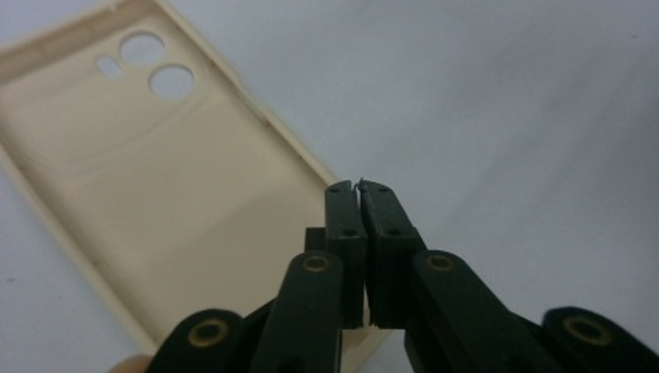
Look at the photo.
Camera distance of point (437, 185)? I'd say 0.146 m.
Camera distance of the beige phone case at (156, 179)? I'd say 0.125 m.
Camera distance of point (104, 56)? I'd say 0.139 m.
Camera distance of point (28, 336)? I'd say 0.101 m.
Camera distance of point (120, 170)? I'd say 0.124 m.
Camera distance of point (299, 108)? I'd say 0.148 m.
